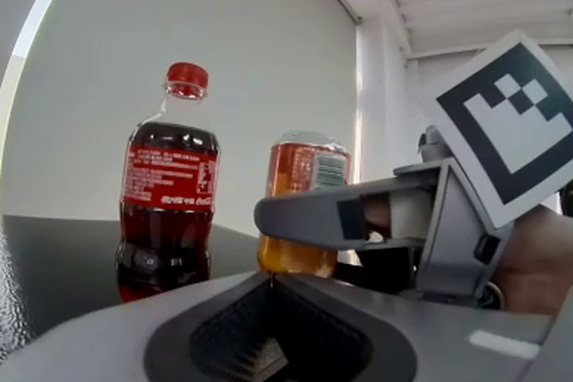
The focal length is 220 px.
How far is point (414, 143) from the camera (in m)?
2.219
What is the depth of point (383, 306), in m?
0.067
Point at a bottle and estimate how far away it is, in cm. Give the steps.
Position in the image: (173, 154)
Endpoints: (124, 178), (214, 186)
Span in pixels = √((214 - 124)² + (186 - 178)²) = 90 px
Real span ≈ 5.2 cm
Distance = focal length · real span / span in pixels = 220 · 5.2 / 90 = 12.7 cm
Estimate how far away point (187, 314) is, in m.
0.064
